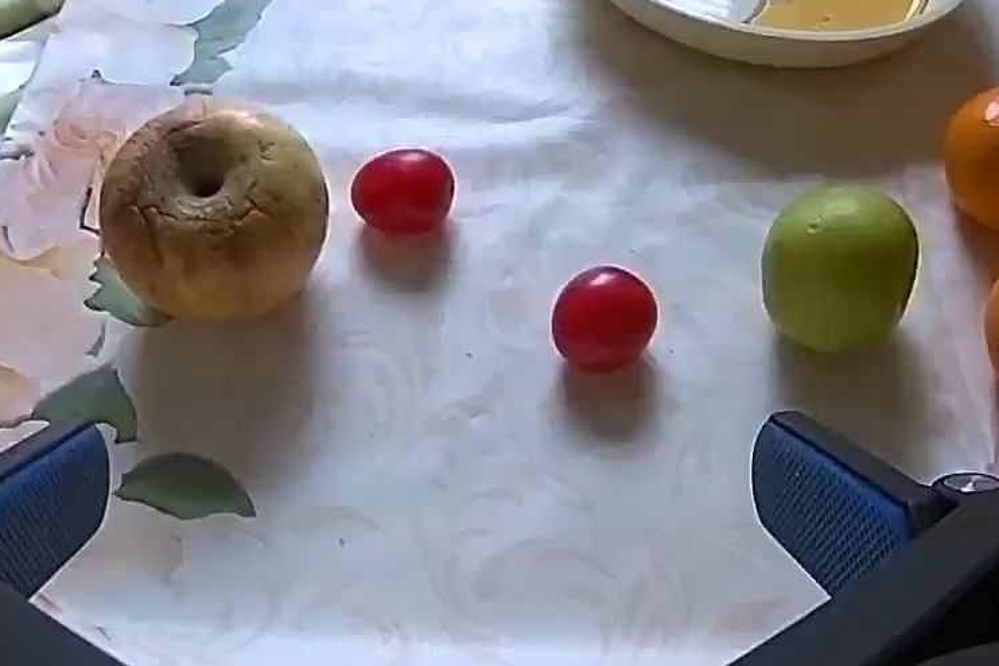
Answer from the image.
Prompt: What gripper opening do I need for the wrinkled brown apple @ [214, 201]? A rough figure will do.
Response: The wrinkled brown apple @ [214, 201] measures 7 cm across.

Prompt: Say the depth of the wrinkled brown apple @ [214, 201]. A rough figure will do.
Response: The depth at the wrinkled brown apple @ [214, 201] is 29 cm.

